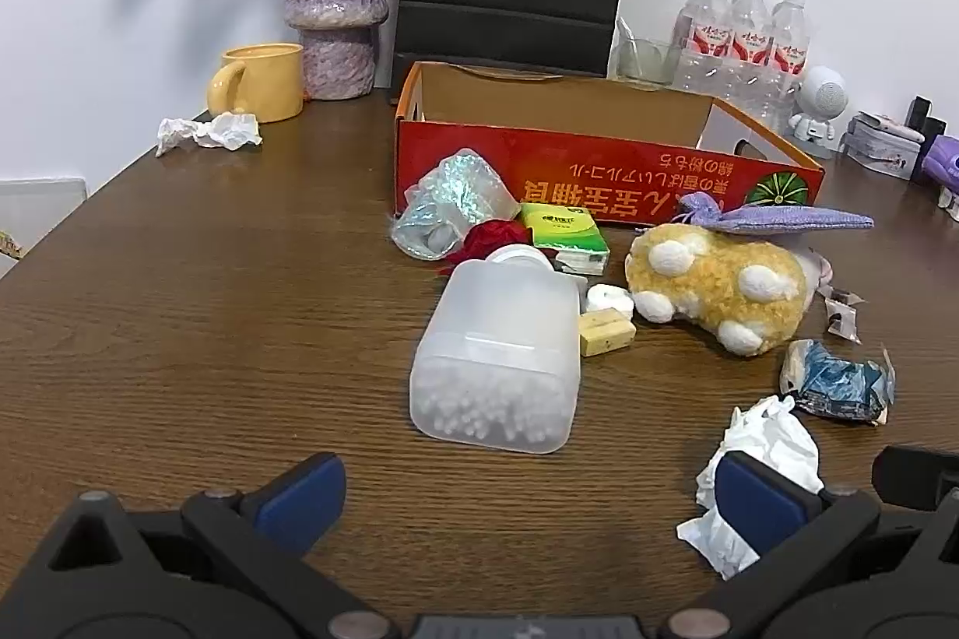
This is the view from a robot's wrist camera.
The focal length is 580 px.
Which horizontal direction in the frame leads the yellow plush toy to the translucent plastic bottle?
left
In the photo, does the yellow plush toy lie right or left of the yellow mug?
right
Quick one: in the image, is the yellow mug right of the crumpled white tissue or left of it?
left
In the wrist camera image, does the blue wrapper need to be moved right or left to be at the green tissue pack?
left
Which horizontal direction does the yellow mug take toward the red cardboard box at (597, 177) in this image, right or left?
right
Take the blue wrapper as the reference point: in the frame, is the green tissue pack up or down from it?
up
With respect to the image's vertical axis, is the yellow mug displaced down or up from the translucent plastic bottle?
up
Is the yellow plush toy slimmer than 10 centimetres? Answer yes or no.
yes
